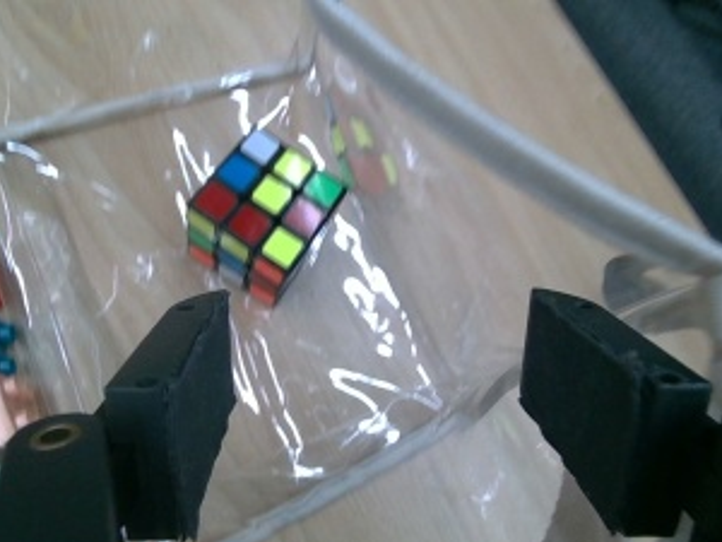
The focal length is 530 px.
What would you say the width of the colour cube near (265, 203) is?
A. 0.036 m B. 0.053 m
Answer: B. 0.053 m
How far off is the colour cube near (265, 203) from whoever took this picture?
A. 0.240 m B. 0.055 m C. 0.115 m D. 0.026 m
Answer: A. 0.240 m
